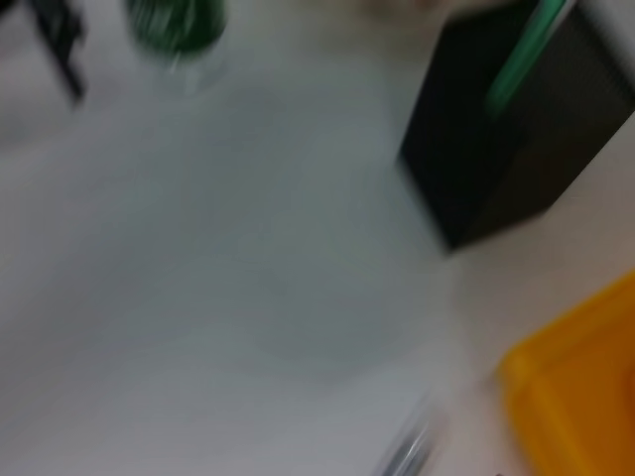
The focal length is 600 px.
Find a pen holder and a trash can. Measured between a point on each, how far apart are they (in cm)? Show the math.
Pen holder: pixel (525, 128), depth ≈ 26.4 cm
Trash can: pixel (585, 398), depth ≈ 32.3 cm
Offset in the image plane ≈ 14.3 cm
Depth offset = 32.3 − 26.4 = 5.9 cm
Distance = √(offset in the image plane² + depth offset²) = √(14.3² + 5.9²) = 15.5 cm
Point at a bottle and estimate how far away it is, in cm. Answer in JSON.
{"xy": [179, 26], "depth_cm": 34.4}
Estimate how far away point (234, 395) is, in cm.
31.4
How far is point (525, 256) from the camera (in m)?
0.355
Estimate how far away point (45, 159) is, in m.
0.355
